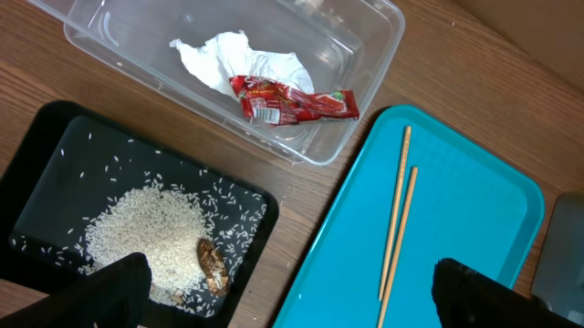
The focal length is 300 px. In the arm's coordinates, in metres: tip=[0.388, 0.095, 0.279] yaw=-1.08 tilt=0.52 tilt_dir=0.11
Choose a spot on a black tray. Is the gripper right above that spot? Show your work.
Black tray: at (29, 269)
Where the gripper would land: (245, 195)
Gap right in the image ≈ -0.232 m
Gap up in the image ≈ -0.078 m
Image right, in the arm's axes = (cos(yaw), sin(yaw)) = (cos(-1.08), sin(-1.08)) = (0.471, -0.882)
Image up, in the arm's axes = (-sin(yaw), cos(yaw)) = (0.882, 0.471)
Move = gap right × image right + gap up × image up = -0.232 × (0.471, -0.882) + (-0.078) × (0.882, 0.471) = (-0.178, 0.168) m
Target = tip + move = (0.388, 0.095) + (-0.178, 0.168) = (0.210, 0.263) m
Length of the move = √((-0.178)² + 0.168²) = 0.245 m
Lined up (within 0.02 m)? 0.245 ≥ 0.02, so no
